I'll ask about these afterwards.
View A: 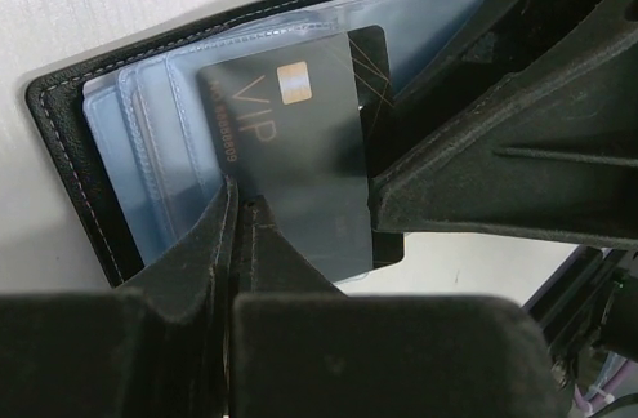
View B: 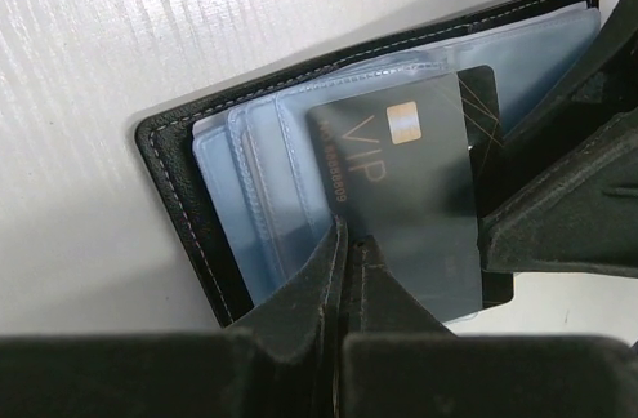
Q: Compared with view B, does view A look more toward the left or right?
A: right
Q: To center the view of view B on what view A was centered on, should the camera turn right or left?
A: right
